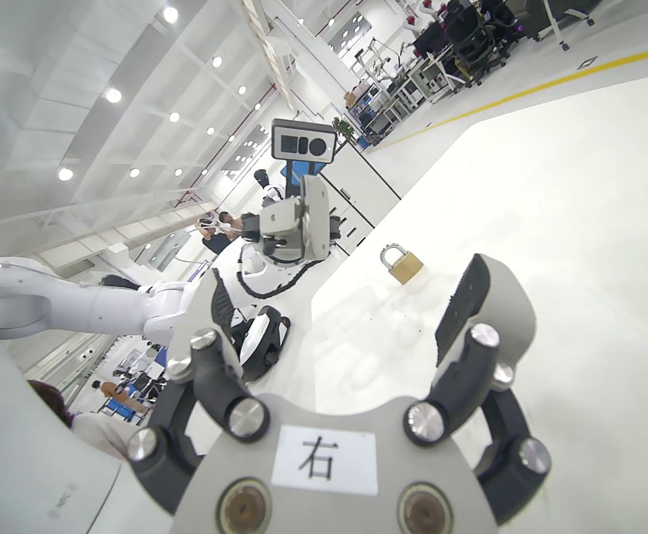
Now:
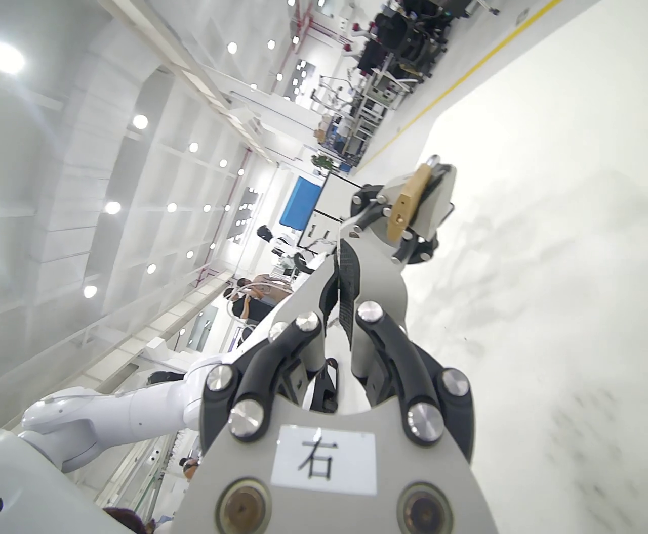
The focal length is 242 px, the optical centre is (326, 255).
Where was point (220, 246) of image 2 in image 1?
[212, 175]
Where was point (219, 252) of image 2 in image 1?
[209, 180]
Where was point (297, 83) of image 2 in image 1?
[347, 36]
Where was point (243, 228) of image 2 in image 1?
[241, 165]
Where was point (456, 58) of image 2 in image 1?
[510, 77]
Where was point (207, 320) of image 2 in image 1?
[176, 243]
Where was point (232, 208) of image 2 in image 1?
[237, 140]
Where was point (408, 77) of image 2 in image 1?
[458, 76]
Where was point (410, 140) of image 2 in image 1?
[435, 140]
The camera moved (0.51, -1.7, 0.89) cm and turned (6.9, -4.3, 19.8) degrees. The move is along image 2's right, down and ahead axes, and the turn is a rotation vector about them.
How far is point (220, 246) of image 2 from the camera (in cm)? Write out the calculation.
Same point in image 1: (212, 175)
Lens distortion: small
With the camera's turn undone = (212, 175) rotated by (-6.9, 4.3, -19.8) degrees = (221, 245)
Disparity in x = 221 - 220 = 1 px, too small to triangulate
Depth ~ 635.3 cm
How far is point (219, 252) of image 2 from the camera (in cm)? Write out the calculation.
Same point in image 1: (209, 180)
Lens distortion: small
With the camera's turn undone = (209, 180) rotated by (-6.9, 4.3, -19.8) degrees = (220, 251)
Disparity in x = 220 - 219 = 1 px, too small to triangulate
Depth ~ 636.3 cm
